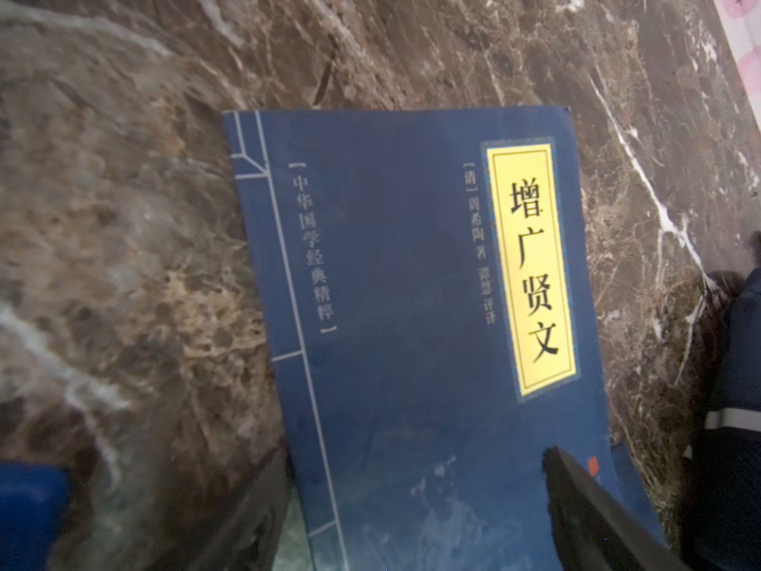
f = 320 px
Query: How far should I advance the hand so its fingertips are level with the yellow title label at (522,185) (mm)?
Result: 70 mm.
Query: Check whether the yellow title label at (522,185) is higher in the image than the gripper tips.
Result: Yes.
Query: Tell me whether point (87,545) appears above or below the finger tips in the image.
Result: Below.
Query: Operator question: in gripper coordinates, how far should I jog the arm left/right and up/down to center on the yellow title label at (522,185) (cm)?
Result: Right by 4.6 cm, up by 6.4 cm.
